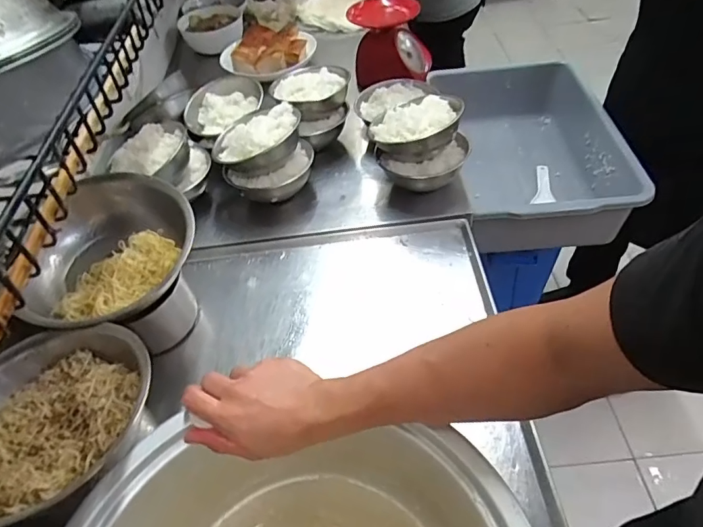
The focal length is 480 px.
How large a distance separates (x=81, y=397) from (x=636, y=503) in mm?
1421

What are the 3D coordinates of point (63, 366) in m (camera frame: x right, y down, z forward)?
(-0.356, 0.127, 0.597)

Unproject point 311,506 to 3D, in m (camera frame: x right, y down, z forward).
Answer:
(-0.049, 0.295, 0.585)

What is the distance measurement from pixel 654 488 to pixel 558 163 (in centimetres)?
94.4

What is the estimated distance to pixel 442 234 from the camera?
0.864m

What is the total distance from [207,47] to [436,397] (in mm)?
1336

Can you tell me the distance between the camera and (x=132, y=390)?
56.3cm

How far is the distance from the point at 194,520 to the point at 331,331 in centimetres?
31.9

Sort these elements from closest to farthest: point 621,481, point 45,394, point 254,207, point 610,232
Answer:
point 45,394 < point 254,207 < point 610,232 < point 621,481

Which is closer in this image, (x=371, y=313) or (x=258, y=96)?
(x=371, y=313)

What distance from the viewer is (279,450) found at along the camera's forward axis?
47.0 centimetres

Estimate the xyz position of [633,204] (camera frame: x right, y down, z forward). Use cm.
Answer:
(57.6, -12.2, 98.7)

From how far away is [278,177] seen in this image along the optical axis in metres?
0.879

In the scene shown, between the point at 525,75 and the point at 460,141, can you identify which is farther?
the point at 525,75

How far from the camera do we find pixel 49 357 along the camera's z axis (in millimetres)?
583

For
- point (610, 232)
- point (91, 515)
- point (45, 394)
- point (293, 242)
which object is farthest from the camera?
point (610, 232)

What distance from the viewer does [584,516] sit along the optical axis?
132.7cm

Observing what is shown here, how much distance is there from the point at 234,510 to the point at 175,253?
354mm

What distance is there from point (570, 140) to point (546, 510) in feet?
3.333

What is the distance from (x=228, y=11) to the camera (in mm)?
1511

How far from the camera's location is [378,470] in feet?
1.951

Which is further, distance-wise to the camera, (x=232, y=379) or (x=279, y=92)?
(x=279, y=92)

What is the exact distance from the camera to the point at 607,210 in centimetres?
105.3
